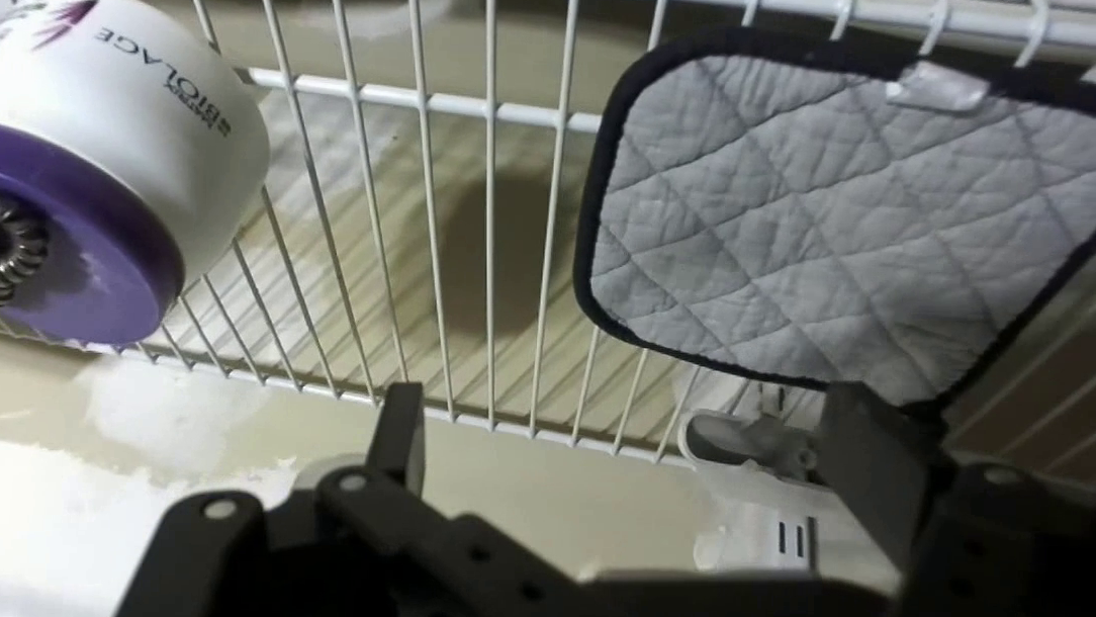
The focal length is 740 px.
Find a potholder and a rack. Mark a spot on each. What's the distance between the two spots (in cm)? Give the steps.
Potholder: pixel (846, 223), depth ≈ 25.4 cm
Rack: pixel (491, 150), depth ≈ 27.0 cm
Offset in the image plane ≈ 12.5 cm
Depth offset = 27.0 - 25.4 = 1.6 cm
Straight-line distance = sqrt(offset in the image plane^2 + depth offset^2) = sqrt(12.5^2 + 1.6^2) = 12.6 cm
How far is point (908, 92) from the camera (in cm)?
21.2
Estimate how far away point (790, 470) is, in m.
0.372
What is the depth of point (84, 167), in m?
0.218
